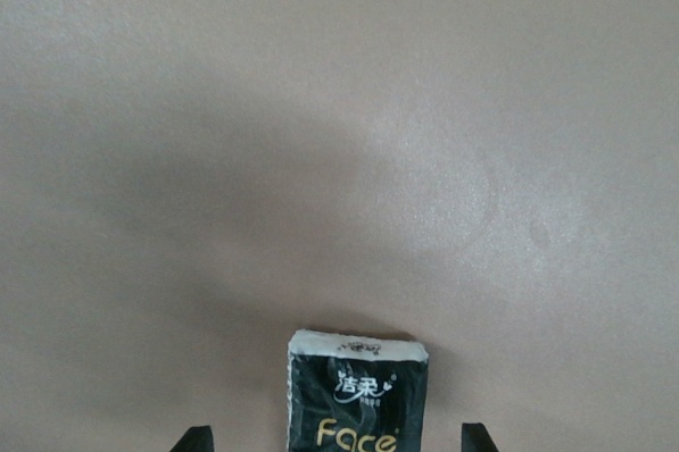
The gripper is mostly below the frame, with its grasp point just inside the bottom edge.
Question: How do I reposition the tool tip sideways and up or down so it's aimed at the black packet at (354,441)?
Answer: 0.6 centimetres to the right, 0.0 centimetres down

